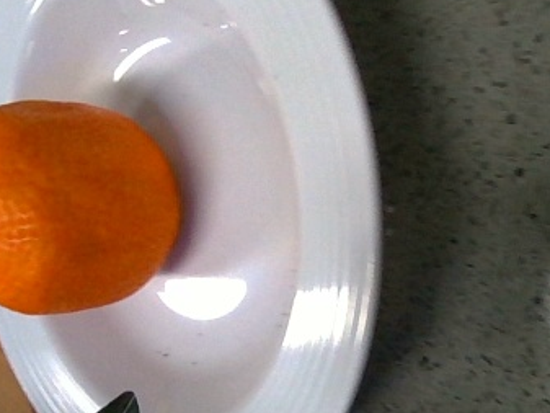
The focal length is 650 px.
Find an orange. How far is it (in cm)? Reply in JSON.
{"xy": [59, 203], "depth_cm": 18.6}
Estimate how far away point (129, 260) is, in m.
0.208
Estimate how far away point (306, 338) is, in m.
0.170
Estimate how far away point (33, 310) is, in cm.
20.3
